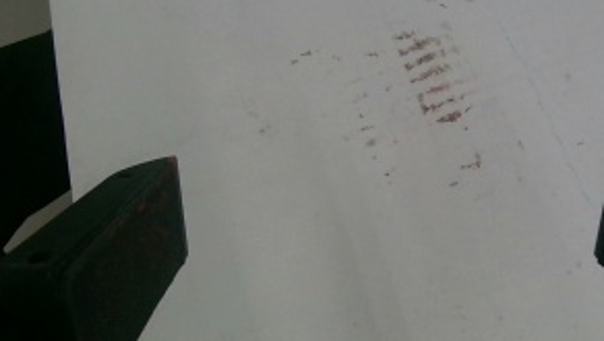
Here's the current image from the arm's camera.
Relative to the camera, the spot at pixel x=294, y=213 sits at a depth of 27.3 cm.
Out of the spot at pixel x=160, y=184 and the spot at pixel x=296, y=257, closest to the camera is the spot at pixel x=160, y=184.
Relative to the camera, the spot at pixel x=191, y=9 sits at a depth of 31.8 cm.
